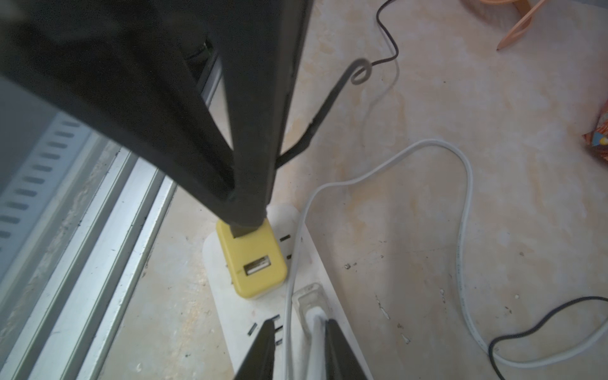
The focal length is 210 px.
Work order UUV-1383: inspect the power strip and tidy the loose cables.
(1) Work out how far the point at (x=147, y=248) is from the camera's viewpoint. Report lengths in inches.
Solution: Roughly 6.6in
(2) Give me the depth of the yellow USB adapter at (x=251, y=263). Report lengths in inches.
Solution: Roughly 4.1in
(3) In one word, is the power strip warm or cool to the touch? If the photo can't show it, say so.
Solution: Unknown
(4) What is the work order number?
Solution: UUV-1383
(5) please estimate depth for the white plug at (x=310, y=296)
Report lengths in inches.
Solution: Roughly 6.0in
(6) How far does the point at (x=383, y=234) lie from the point of view of this shot in inches?
Solution: Roughly 7.2in
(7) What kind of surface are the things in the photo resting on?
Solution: They are resting on a pale, beige floor with a mottled look and some specks of dirt.
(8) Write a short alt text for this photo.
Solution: A robot gripper's view of a power strip with plugs in it and loose cables nearby.
